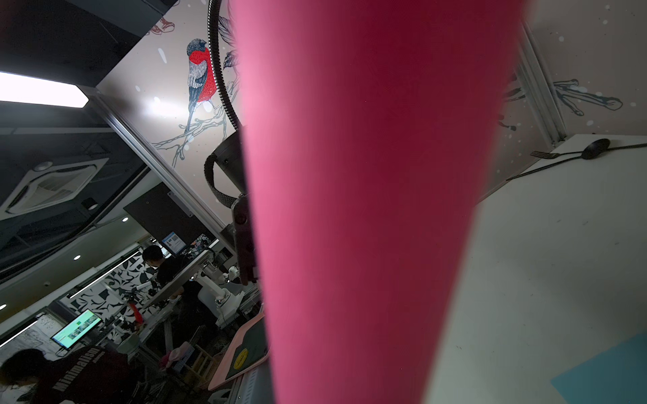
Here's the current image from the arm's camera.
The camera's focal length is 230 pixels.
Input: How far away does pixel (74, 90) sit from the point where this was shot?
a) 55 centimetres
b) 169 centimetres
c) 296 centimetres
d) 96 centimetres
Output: a)
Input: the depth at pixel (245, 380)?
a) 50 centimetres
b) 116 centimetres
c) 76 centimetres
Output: c)
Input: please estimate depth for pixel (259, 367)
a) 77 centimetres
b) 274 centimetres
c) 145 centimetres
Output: a)
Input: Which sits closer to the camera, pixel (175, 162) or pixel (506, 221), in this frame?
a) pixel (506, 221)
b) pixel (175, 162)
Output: a)
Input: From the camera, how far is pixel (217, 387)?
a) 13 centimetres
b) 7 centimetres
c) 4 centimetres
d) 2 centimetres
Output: b)
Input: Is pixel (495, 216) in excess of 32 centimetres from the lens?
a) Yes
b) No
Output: a)
